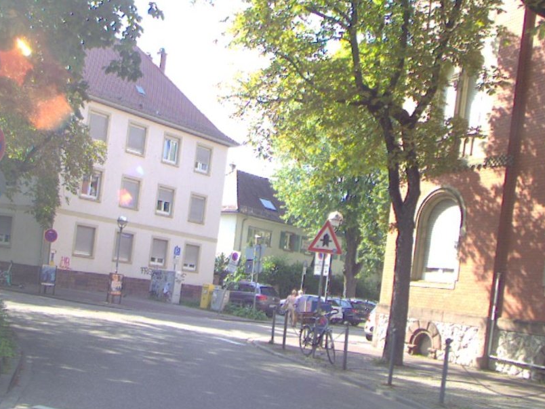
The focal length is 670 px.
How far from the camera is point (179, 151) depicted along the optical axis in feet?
135

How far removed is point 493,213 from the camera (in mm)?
18109

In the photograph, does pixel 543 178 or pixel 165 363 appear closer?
pixel 165 363

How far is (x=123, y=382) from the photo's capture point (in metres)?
9.09

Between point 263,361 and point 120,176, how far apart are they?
2566 centimetres

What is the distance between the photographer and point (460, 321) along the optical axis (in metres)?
18.2

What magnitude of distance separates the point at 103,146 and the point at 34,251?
24.0 ft

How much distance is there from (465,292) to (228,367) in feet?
28.7

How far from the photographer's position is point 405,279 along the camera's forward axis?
1607 cm

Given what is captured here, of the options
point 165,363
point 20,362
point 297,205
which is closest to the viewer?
point 20,362

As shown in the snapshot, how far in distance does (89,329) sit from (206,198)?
1073 inches

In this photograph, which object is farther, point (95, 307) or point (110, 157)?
point (110, 157)

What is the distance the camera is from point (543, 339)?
16.0 m

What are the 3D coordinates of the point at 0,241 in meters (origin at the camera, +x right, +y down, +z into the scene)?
(-15.05, 1.91, 35.69)

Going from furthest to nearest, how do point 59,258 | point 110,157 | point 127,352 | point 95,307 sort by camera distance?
point 110,157, point 59,258, point 95,307, point 127,352

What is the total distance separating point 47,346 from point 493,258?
11.6 meters

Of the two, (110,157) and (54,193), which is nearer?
(54,193)

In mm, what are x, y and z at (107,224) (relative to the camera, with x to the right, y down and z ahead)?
(-9299, 1062, 36981)

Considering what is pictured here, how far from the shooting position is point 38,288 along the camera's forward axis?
1251 inches

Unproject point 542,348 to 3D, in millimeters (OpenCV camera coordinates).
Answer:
(6217, 3254, 16002)

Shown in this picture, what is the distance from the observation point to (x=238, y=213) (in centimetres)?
5056

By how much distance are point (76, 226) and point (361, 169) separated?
21.3 meters

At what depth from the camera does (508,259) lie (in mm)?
17633
